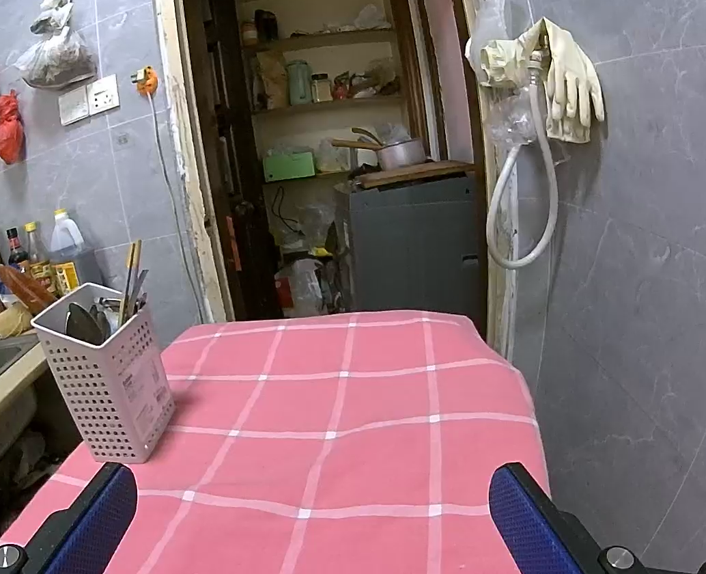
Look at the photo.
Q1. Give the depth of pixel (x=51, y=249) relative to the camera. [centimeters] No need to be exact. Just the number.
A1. 85

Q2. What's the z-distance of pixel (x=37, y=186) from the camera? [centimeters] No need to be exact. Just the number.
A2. 86

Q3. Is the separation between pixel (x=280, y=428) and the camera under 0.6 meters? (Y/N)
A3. Y

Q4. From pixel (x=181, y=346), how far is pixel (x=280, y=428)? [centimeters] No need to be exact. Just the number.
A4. 27

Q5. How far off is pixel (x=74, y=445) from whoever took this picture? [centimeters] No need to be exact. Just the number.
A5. 90

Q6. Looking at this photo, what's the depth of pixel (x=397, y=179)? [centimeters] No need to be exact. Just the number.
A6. 131

